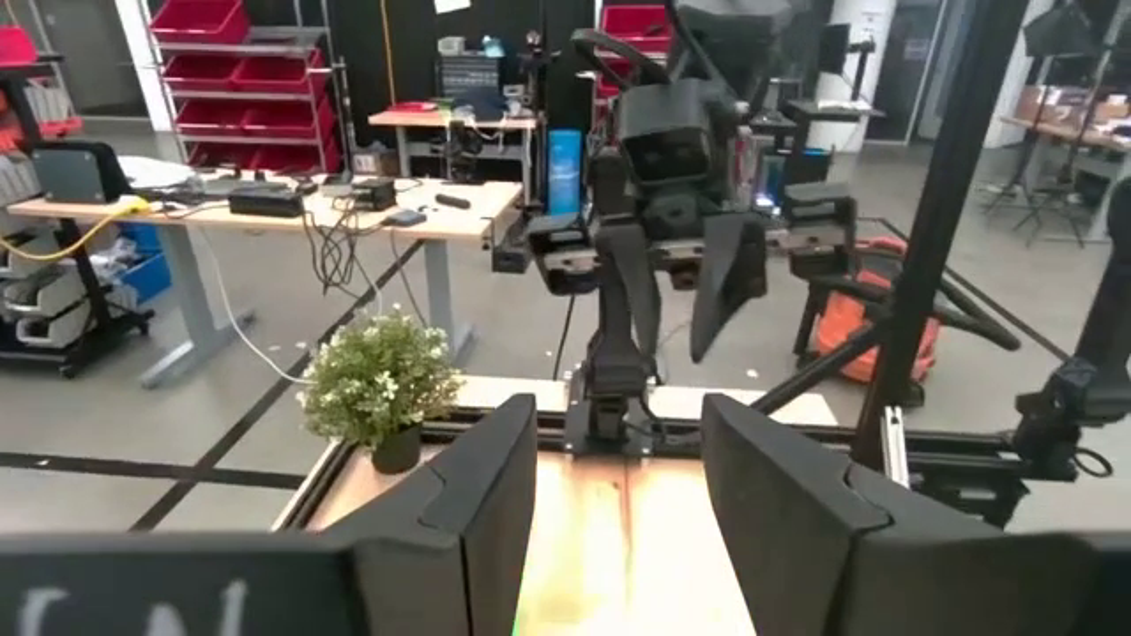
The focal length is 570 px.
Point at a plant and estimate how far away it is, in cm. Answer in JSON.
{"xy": [379, 384], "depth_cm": 67.3}
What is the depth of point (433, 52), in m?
4.843
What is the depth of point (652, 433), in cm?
83.1
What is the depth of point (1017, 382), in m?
2.671
